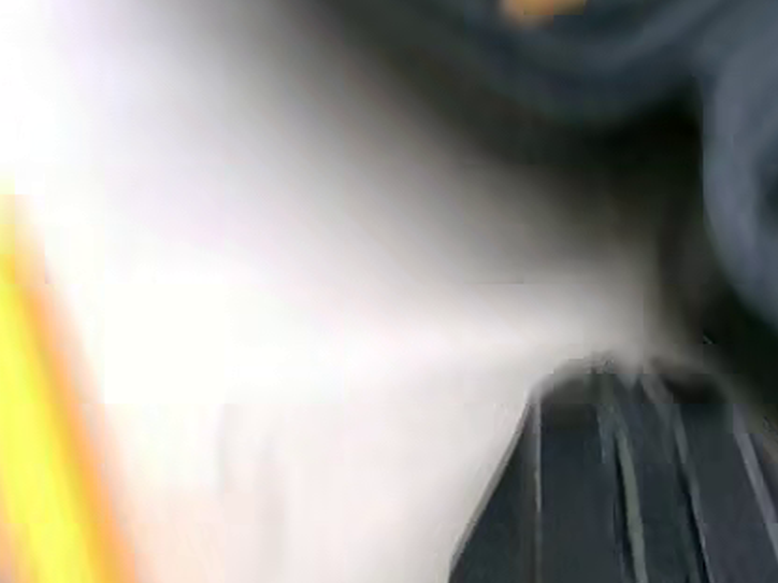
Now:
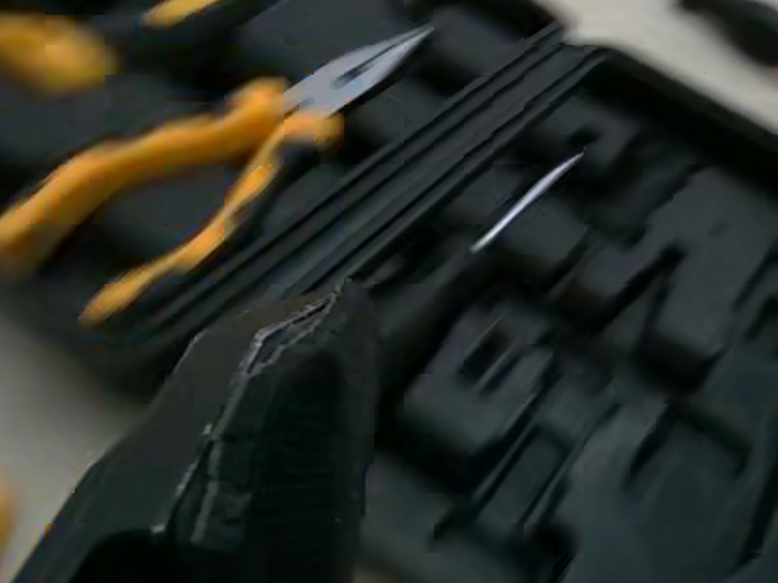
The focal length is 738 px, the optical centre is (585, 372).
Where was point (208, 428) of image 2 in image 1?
on the gripper
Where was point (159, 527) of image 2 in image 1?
on the gripper
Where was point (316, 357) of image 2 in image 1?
on the gripper
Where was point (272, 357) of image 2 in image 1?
on the gripper
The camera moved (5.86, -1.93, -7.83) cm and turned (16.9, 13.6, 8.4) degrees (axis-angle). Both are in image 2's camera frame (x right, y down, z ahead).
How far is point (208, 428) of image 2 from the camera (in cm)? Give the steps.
Same point in image 1: it moves with the camera, so can't triangulate
Estimated depth ≈ 5.9 cm
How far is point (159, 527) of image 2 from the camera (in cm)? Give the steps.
Same point in image 1: it moves with the camera, so can't triangulate
Estimated depth ≈ 5.3 cm
